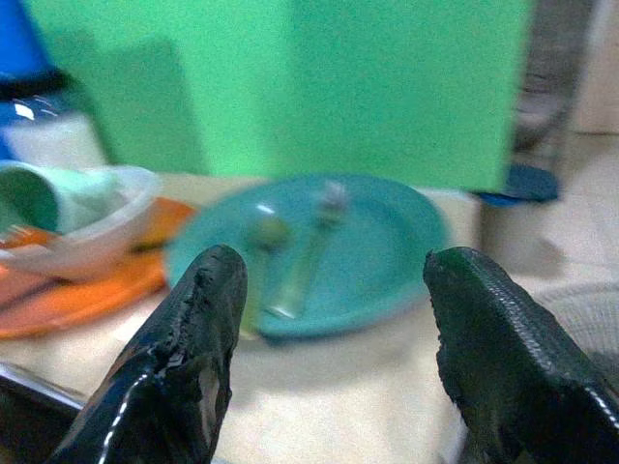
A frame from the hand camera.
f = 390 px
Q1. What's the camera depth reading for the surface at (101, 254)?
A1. 0.307 meters

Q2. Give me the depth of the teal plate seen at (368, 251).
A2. 0.324 meters

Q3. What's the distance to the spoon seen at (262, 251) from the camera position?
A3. 0.338 meters

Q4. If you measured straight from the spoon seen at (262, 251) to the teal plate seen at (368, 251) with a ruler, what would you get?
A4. 0.090 meters

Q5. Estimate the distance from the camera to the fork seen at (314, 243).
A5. 0.345 meters

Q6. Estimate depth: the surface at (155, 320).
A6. 0.068 meters

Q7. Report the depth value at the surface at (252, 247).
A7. 0.343 meters

